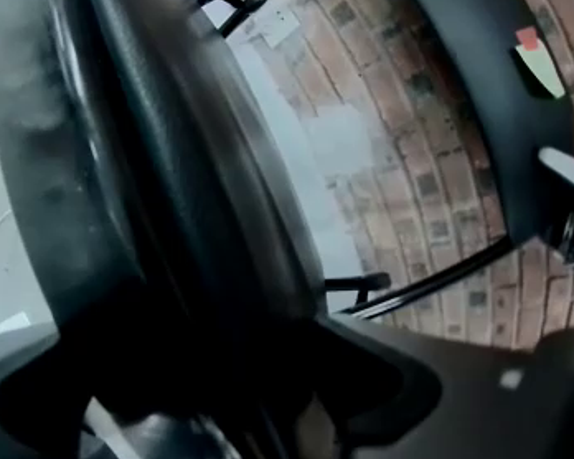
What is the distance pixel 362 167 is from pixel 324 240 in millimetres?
209

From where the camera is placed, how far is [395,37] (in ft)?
1.198

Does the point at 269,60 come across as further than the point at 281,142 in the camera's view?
No

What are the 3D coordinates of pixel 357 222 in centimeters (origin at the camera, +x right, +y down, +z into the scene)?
(15.8, -1.5, 58.9)

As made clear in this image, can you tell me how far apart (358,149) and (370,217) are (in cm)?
14.9

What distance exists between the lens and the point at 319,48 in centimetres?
42.9

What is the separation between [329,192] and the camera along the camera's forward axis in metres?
0.585

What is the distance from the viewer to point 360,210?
0.570m

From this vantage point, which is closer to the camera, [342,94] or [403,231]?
[342,94]

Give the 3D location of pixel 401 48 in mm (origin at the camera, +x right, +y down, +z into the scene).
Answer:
(217, -291, 372)

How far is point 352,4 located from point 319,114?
0.221 meters

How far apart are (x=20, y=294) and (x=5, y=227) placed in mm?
152

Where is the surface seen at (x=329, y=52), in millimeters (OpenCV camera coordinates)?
(101, -329, 425)

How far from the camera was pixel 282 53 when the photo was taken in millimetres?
461

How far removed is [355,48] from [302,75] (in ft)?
0.389

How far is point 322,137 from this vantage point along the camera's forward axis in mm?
527

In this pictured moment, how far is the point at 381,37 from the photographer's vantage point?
0.374m

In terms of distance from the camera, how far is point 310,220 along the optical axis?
25.35 inches

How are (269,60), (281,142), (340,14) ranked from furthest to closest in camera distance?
1. (281,142)
2. (269,60)
3. (340,14)

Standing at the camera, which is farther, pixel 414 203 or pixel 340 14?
pixel 414 203

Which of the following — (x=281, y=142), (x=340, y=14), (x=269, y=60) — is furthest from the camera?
(x=281, y=142)

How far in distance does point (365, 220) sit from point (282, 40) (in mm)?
421

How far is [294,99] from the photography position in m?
0.509
